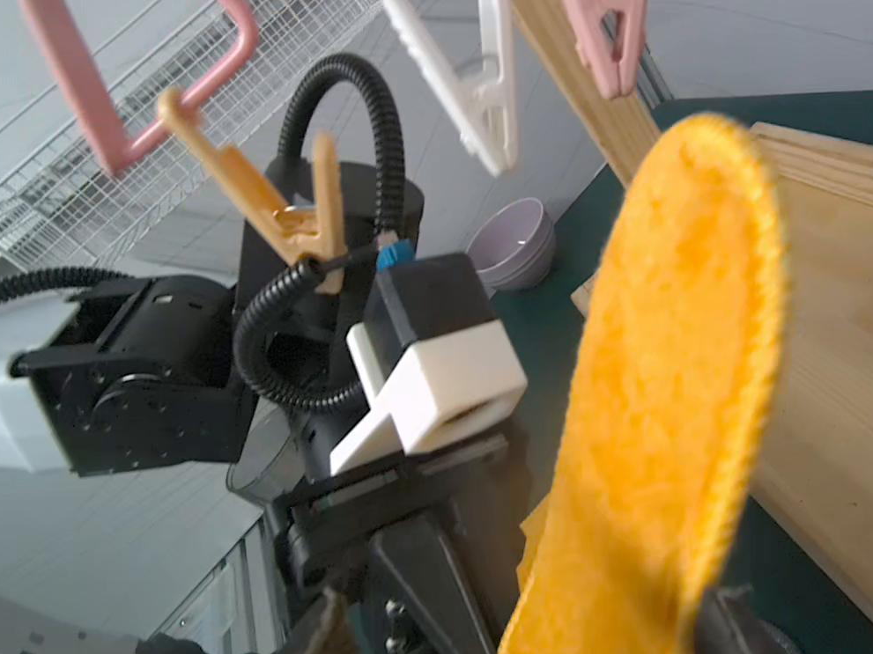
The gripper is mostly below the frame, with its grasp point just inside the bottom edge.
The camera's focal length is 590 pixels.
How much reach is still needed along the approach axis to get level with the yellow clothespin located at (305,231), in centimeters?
It's 14.0cm.
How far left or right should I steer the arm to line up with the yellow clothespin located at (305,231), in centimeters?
7.8cm to the left, roughly.
